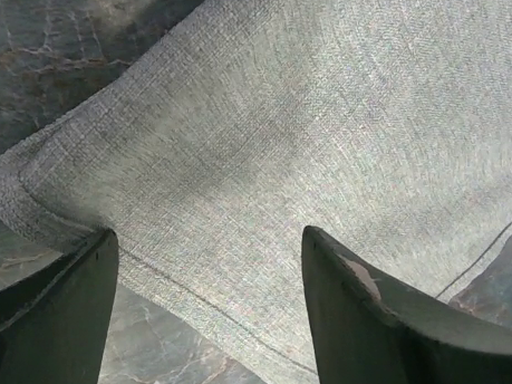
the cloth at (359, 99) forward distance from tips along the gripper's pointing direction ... 2in
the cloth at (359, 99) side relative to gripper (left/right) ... right
